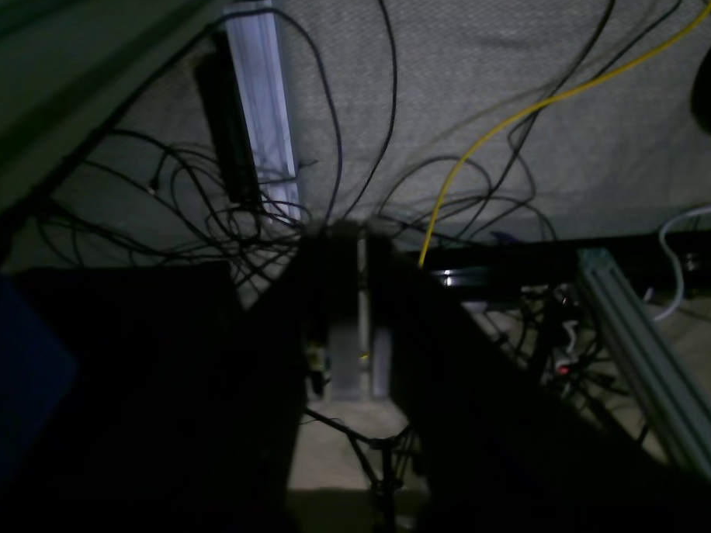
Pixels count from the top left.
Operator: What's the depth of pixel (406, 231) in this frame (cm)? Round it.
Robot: 76 cm
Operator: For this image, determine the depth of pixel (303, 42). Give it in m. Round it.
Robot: 0.54 m
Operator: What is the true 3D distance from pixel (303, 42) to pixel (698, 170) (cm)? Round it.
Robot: 65 cm
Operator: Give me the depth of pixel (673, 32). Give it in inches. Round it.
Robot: 21 in
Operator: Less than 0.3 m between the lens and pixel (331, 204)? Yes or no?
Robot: no
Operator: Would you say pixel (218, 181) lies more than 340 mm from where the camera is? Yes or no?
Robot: yes
